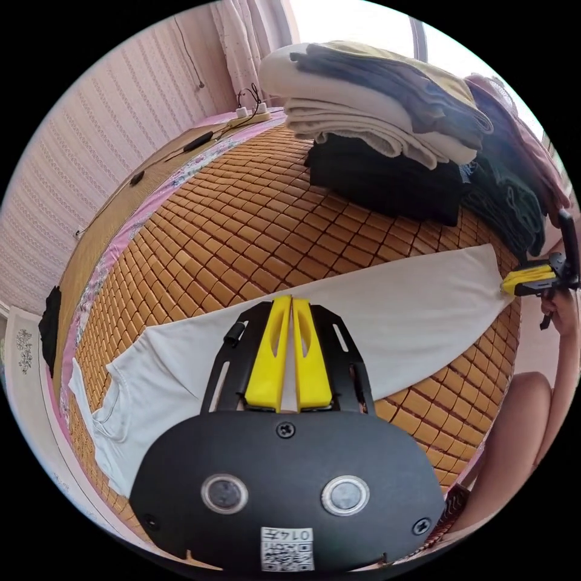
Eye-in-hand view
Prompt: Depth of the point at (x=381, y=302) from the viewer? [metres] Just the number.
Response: 0.195

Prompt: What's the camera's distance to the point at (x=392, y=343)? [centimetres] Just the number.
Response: 17.5

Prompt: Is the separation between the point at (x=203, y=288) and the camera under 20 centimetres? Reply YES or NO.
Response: NO

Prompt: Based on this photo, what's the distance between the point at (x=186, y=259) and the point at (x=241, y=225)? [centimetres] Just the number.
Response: 12.0

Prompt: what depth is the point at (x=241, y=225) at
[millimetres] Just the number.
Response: 279

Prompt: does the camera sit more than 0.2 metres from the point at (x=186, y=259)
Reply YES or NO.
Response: YES

